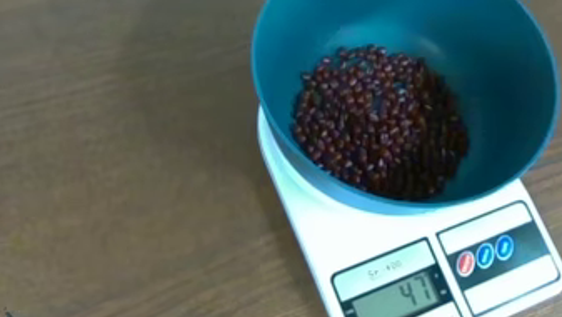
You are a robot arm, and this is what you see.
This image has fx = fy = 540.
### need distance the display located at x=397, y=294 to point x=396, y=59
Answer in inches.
Around 6.1 in.

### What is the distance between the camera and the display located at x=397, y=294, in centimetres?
Approximately 32.4 cm.

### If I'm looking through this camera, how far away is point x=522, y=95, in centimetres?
I'd say 31.7 cm.

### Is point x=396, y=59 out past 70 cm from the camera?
No

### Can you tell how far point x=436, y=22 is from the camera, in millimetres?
Roughly 358 mm.

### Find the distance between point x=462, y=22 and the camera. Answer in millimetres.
Approximately 347 mm.

